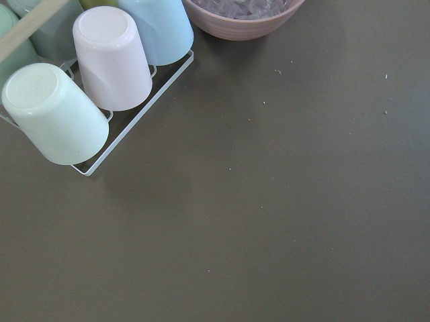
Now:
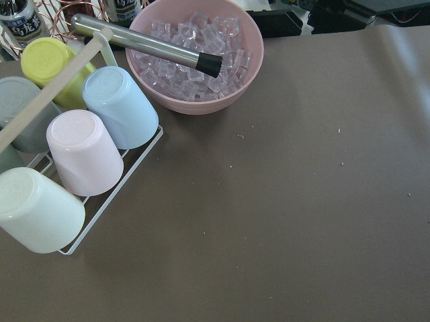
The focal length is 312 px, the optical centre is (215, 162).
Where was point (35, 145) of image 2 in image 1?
[58, 50]
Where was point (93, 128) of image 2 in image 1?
[125, 27]
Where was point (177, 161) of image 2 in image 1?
[207, 91]
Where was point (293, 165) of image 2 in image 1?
[331, 108]
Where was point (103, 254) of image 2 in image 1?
[122, 179]
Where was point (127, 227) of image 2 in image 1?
[149, 155]
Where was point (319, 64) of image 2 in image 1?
[373, 0]
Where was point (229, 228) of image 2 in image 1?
[256, 166]
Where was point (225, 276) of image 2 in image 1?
[248, 214]
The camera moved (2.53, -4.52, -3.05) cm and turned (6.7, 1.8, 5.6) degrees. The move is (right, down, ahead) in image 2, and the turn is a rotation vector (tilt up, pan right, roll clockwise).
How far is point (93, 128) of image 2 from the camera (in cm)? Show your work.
Same point in image 1: (125, 27)
Lens distortion: small
Corrected for the turn = (125, 27) rotated by (-6.7, -1.8, -5.6) degrees = (108, 77)
Parallax in y = 77 - 128 = -51 px
Pixels from centre = 77 - 162 = -85 px
Depth = (focal length × move down - pixels from centre × move ahead) / parallax = (312 × (-4.52) - (-85) × (-3.05)) / (-51) = (-1410.24 - 259.25) / (-51) = -1669.49 / (-51) = 32.7 cm
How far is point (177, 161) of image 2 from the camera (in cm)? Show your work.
Same point in image 1: (207, 91)
Lens distortion: small
Corrected for the turn = (207, 91) rotated by (-6.7, -1.8, -5.6) degrees = (192, 130)
Parallax in y = 130 - 161 = -31 px
Pixels from centre = 130 - 162 = -32 px
Depth = (focal length × move down - pixels from centre × move ahead) / parallax = (312 × (-4.52) - (-32) × (-3.05)) / (-31) = (-1410.24 - 97.6) / (-31) = -1507.84 / (-31) = 48.6 cm
